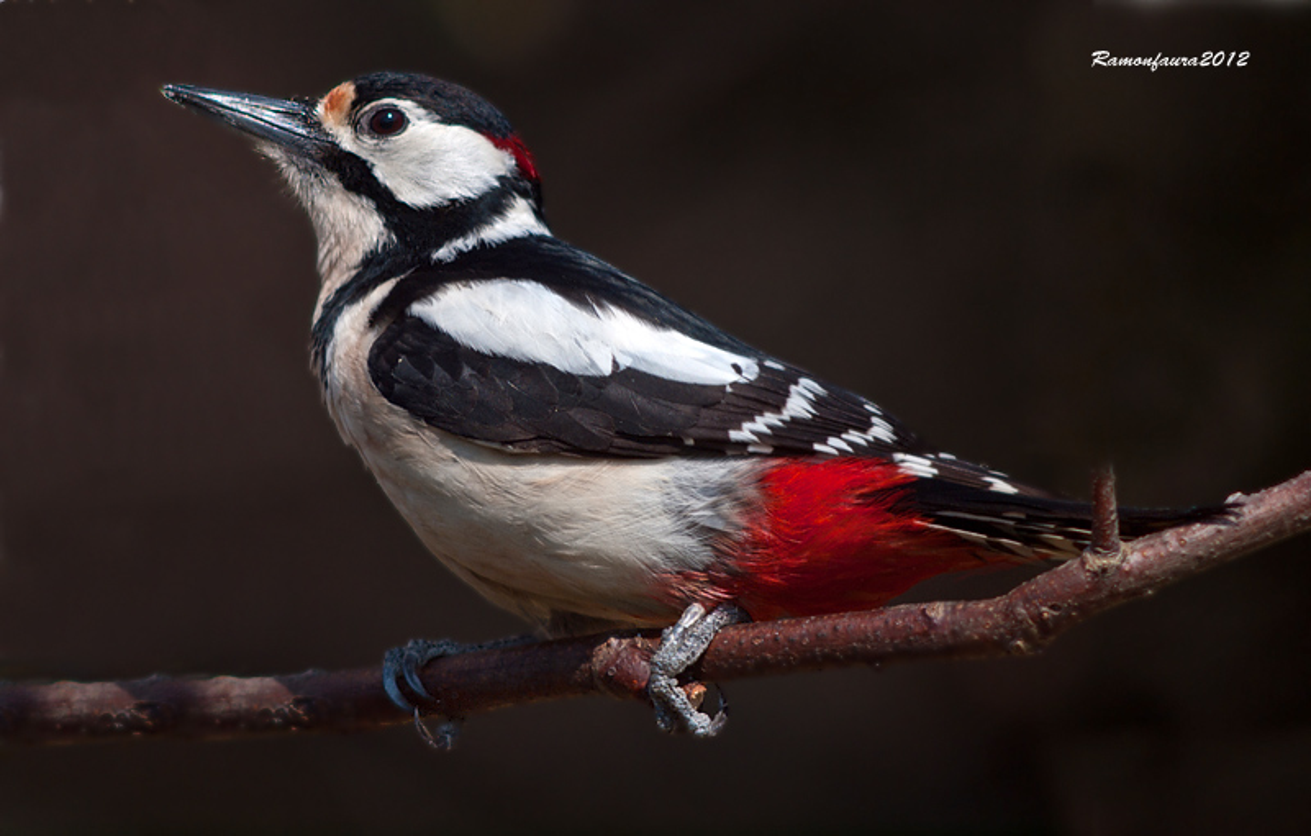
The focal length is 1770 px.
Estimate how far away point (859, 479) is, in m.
0.321
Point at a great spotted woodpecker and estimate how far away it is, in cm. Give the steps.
Location: (598, 408)
Endpoints: (164, 89), (1066, 556)
Size in the image = √((1066 − 164)² + (556 − 89)²) = 1016 px
Real size ≈ 19.0 cm
Distance = focal length × real size / size in the image = 1770 × 19.0 / 1016 = 33.1 cm
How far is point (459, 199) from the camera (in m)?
0.375
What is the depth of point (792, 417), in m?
0.333
